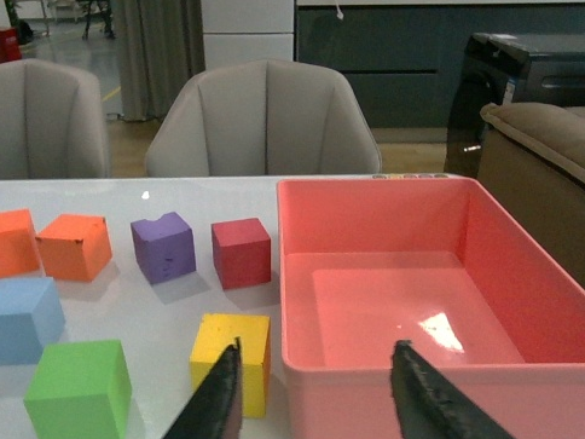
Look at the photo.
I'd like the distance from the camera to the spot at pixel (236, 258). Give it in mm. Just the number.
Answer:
548
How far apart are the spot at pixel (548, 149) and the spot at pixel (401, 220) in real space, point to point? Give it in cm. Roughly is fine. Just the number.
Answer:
102
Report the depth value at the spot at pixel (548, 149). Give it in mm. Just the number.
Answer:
1433
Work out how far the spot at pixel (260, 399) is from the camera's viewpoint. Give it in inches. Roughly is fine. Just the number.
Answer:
15
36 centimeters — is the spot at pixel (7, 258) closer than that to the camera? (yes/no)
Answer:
No
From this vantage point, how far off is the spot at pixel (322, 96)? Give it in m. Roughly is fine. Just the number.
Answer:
1.04
